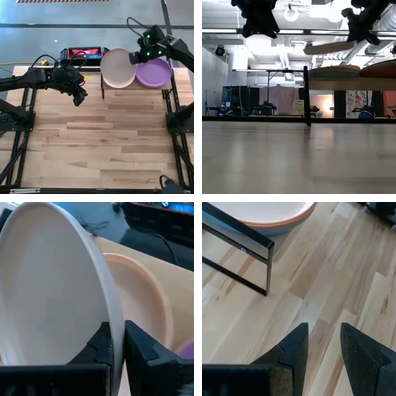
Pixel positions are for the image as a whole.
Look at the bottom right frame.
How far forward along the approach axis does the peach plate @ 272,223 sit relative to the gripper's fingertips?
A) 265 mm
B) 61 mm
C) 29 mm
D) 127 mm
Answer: D
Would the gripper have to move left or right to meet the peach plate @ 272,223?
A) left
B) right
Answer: A
